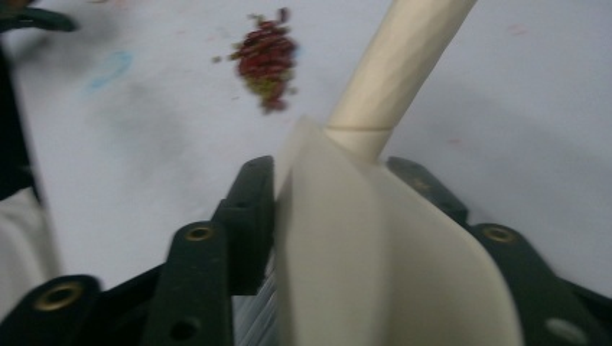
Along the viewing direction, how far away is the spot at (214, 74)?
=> Looks like 25.5 centimeters.
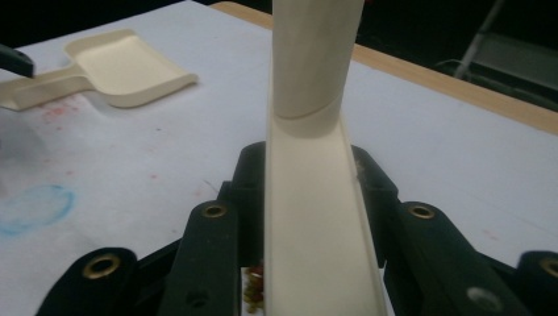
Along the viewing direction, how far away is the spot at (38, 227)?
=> Looks like 20.7 centimeters.
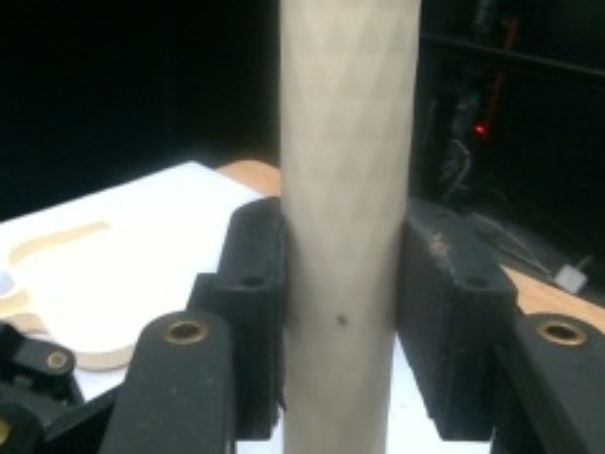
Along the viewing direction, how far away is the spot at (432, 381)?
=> Looks like 8.3 centimeters.
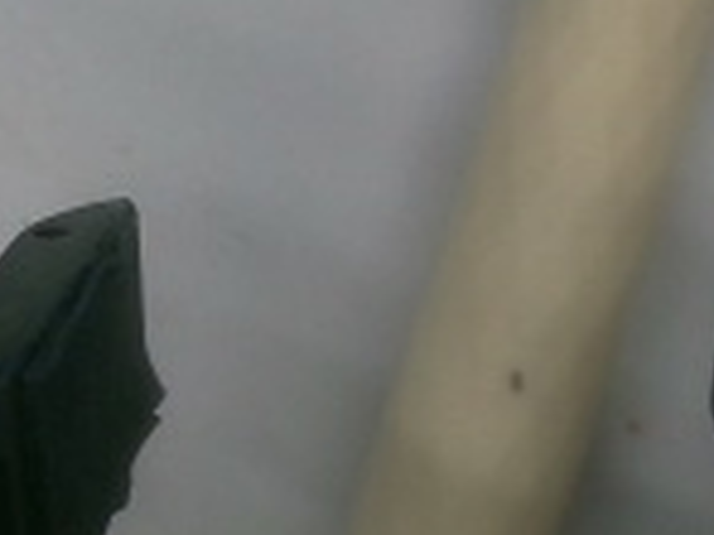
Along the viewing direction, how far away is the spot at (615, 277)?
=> Looks like 12.1 centimeters.
